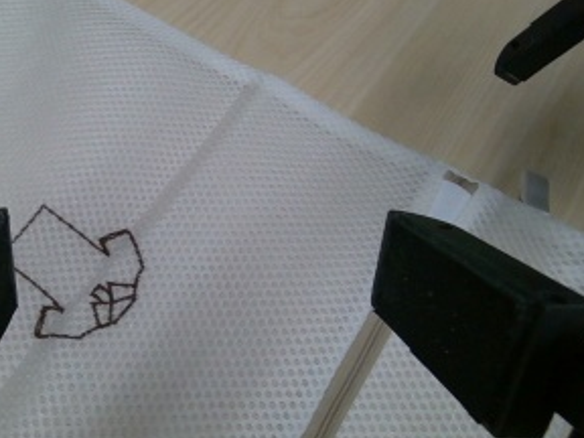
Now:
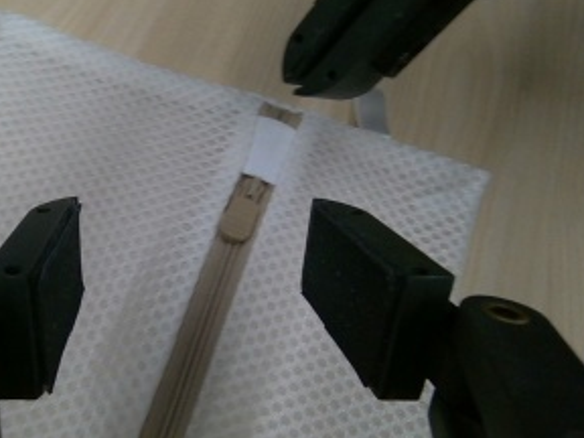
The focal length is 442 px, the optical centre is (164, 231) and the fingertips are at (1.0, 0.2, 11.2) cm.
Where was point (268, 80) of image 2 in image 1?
[451, 153]
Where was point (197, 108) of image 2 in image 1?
[396, 165]
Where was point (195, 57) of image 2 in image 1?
[396, 126]
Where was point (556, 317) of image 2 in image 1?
out of view
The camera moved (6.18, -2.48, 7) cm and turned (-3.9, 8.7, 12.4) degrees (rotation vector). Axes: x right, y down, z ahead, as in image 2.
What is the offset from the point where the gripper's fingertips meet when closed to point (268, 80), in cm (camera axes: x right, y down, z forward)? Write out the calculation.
Same point in image 1: (451, 153)
Lens distortion: small
Without the rotation = (451, 153) rotated by (3.9, -8.7, -12.4) degrees = (344, 79)
Shift in x = 344 - 268 = 76 px
Pixels from centre = 344 - 164 = 180 px
Depth = (focal length × move right - pixels from centre × move ahead) / shift = (442 × 6.18 - 180 × 7) / 76 = (2731.56 - 1260) / 76 = 1471.56 / 76 = 19.4 cm
Right of the camera = (x - centre x) × depth / focal length = (268 - 164) × 19.4 / 442 = 4.6 cm
Down from the camera = (y - centre y) × depth / focal length = (80 - 231) × 19.4 / 442 = -6.6 cm
From the fingertips = (right, down, depth) - fingertips = (4.6, -6.6, 19.4) - (1.0, 0.2, 11.2) = (3.6, -6.8, 8.2) cm
Between the fingers? no
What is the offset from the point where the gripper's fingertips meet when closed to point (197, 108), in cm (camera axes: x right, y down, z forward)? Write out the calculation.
Same point in image 1: (396, 165)
Lens distortion: small
Without the rotation = (396, 165) rotated by (3.9, -8.7, -12.4) degrees = (298, 100)
Shift in x = 298 - 197 = 101 px
Pixels from centre = 298 - 164 = 134 px
Depth = (focal length × move right - pixels from centre × move ahead) / shift = (442 × 6.18 - 134 × 7) / 101 = (2731.56 - 938) / 101 = 1793.56 / 101 = 17.8 cm
Right of the camera = (x - centre x) × depth / focal length = (197 - 164) × 17.8 / 442 = 1.3 cm
Down from the camera = (y - centre y) × depth / focal length = (108 - 231) × 17.8 / 442 = -5.0 cm
From the fingertips = (right, down, depth) - fingertips = (1.3, -5.0, 17.8) - (1.0, 0.2, 11.2) = (0.3, -5.2, 6.6) cm
Between the fingers? no
